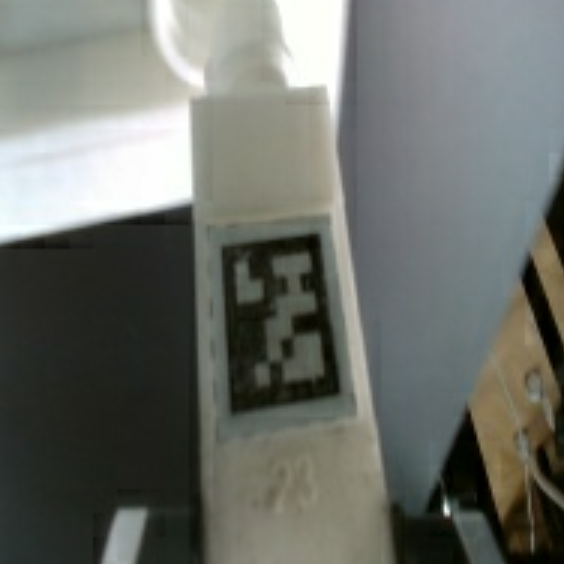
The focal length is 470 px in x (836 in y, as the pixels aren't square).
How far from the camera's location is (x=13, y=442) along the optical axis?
0.288 m

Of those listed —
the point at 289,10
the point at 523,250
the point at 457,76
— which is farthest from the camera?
the point at 523,250

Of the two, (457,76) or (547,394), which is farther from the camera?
(547,394)

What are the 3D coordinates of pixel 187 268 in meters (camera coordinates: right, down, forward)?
(-0.050, -0.004, 0.248)

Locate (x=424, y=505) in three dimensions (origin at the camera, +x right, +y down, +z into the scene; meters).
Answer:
(0.144, 0.127, 0.485)

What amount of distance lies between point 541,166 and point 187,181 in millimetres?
200

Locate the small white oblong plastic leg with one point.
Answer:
(280, 322)

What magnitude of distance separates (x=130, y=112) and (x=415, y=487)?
0.370m

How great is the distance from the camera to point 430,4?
0.665ft

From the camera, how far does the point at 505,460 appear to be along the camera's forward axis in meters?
2.226

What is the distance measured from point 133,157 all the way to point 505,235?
8.82 inches

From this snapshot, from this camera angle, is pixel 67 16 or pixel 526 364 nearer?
pixel 67 16

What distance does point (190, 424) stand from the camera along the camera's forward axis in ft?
1.052

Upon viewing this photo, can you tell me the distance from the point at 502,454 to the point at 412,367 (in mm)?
2111

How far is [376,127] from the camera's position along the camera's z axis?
22.8cm

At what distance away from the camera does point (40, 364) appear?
0.259 m

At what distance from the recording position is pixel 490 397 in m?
2.044

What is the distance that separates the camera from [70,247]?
0.735ft
